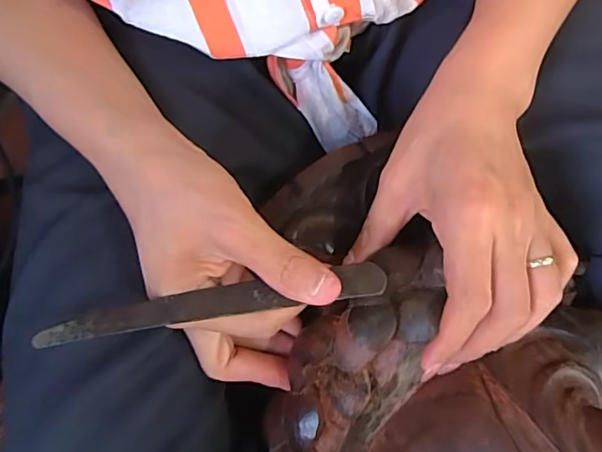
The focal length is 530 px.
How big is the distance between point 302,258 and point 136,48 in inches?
6.32

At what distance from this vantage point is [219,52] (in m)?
0.291

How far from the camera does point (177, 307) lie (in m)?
0.231

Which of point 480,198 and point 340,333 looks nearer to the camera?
point 480,198

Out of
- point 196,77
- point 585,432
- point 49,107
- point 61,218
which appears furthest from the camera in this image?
point 196,77

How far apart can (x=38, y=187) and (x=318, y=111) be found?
172 mm

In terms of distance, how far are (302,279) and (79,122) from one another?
0.419ft

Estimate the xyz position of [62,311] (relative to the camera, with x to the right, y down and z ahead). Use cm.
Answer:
(-12.1, 4.3, 27.2)

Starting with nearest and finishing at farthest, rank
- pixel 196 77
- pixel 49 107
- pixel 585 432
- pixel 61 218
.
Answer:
pixel 585 432
pixel 49 107
pixel 61 218
pixel 196 77

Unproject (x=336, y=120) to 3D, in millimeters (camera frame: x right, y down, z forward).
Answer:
(24, -69, 346)

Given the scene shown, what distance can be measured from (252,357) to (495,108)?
0.178 meters

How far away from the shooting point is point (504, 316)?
230 mm

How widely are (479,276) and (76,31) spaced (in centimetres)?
24.1

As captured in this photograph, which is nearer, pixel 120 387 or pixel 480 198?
pixel 480 198

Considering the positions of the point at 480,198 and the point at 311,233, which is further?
the point at 311,233

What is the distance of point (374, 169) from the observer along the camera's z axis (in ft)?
0.997

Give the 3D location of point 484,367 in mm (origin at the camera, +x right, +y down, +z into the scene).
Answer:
(91, 70, 257)

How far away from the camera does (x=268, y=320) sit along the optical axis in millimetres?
237

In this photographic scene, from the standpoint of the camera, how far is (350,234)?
0.988 feet

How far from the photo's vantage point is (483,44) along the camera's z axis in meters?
0.263

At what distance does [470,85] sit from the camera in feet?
0.824

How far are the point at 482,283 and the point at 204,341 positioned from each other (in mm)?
139

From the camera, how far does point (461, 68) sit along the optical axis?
26.0 cm
